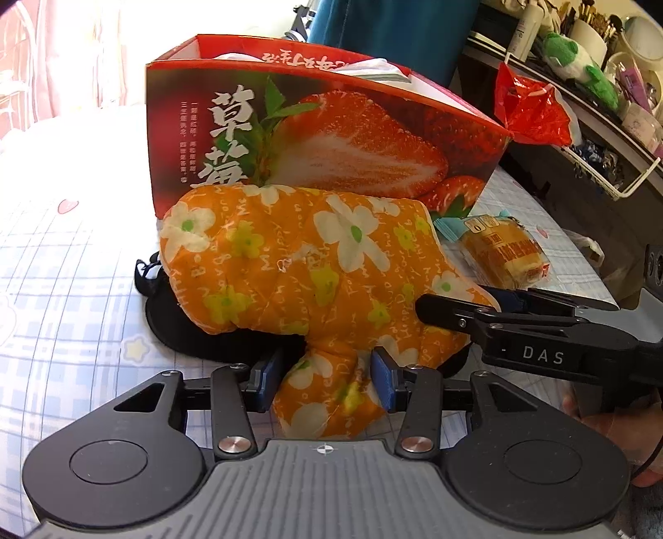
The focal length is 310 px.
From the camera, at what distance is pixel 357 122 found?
0.201 meters

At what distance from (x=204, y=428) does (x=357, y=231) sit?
14.0cm

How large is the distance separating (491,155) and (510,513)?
0.955 feet

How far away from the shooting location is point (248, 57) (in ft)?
0.884

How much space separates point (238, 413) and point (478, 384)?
7.2 cm

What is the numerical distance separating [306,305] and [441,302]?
0.084 meters

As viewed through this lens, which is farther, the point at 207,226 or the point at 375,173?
the point at 375,173

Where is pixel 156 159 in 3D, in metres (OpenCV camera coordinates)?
(-0.120, -0.085, 0.185)

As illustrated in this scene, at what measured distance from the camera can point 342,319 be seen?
159mm

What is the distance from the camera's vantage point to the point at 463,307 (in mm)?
167

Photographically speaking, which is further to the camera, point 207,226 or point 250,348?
point 250,348

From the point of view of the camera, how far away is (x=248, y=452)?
58 millimetres

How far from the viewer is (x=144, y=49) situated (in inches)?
48.19

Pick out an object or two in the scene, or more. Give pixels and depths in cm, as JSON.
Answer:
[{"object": "checked sheet", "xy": [62, 265], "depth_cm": 17.1}, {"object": "box", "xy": [332, 137], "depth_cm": 20.7}, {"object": "mitt", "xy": [290, 265], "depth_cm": 14.6}]

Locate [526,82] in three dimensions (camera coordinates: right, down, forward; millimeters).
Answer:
(342, -335, 364)

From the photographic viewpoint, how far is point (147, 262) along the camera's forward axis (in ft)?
0.645

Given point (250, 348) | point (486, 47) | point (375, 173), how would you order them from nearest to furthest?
point (250, 348) < point (375, 173) < point (486, 47)

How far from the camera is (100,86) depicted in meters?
0.535
